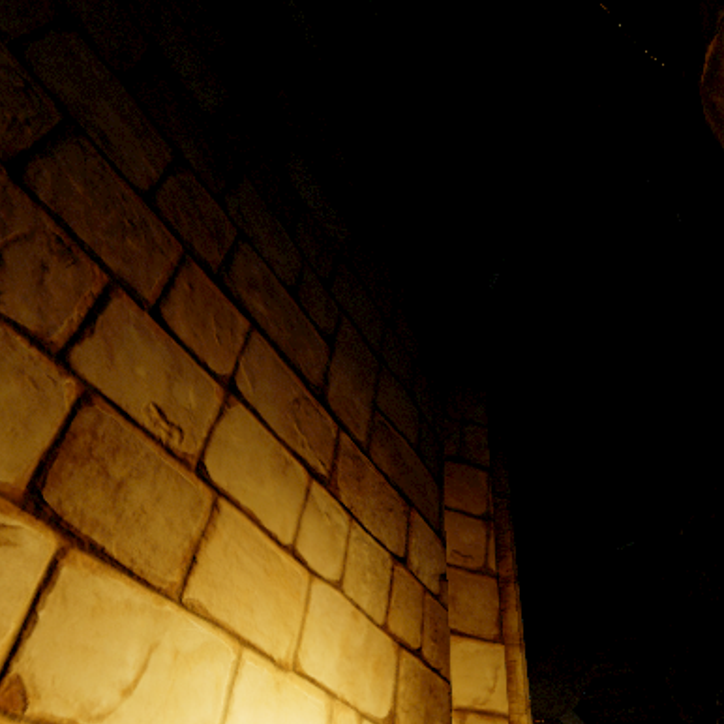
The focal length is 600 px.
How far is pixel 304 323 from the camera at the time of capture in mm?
2511

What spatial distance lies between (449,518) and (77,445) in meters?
2.04

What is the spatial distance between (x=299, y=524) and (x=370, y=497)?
533 millimetres

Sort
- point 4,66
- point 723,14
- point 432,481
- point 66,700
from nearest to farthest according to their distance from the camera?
point 66,700 → point 4,66 → point 723,14 → point 432,481

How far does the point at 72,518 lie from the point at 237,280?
3.56 ft

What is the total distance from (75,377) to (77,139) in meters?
0.71

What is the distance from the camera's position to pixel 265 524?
1.82 meters

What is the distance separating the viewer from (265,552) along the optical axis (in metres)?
1.77

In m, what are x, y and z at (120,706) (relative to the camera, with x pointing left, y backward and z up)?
(0.48, -1.23, -0.70)

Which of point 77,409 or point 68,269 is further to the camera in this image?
point 68,269

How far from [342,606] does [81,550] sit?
94 cm

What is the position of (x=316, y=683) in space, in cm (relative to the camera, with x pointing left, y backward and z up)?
(13, -172, -96)

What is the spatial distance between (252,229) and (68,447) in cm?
126

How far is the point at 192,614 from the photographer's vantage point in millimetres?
1466

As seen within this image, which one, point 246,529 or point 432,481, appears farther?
point 432,481

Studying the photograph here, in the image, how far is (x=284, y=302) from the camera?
2422mm

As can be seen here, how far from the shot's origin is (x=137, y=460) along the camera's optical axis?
153cm

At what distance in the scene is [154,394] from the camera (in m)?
1.66

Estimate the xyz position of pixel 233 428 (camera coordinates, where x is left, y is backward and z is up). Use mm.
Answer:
(373, -1870, -213)

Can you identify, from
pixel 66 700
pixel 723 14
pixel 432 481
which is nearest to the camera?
pixel 66 700

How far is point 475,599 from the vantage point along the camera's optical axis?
2723 mm

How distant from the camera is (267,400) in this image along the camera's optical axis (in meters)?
2.07

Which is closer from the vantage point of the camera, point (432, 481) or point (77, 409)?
point (77, 409)
